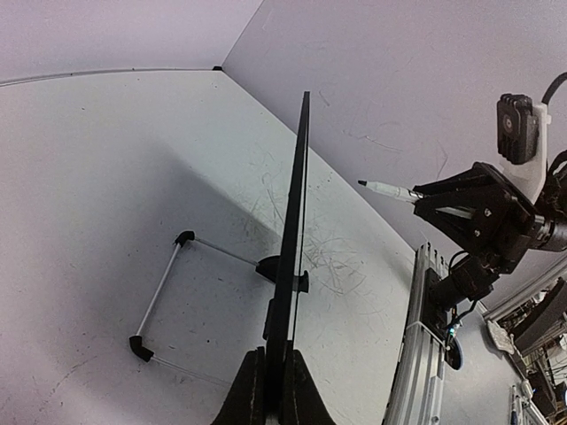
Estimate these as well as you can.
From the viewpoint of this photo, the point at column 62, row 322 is 200 millimeters away.
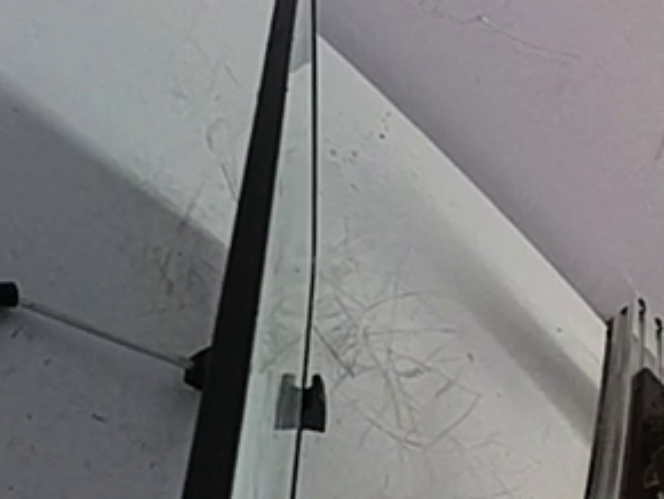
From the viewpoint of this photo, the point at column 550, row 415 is 556 millimeters away.
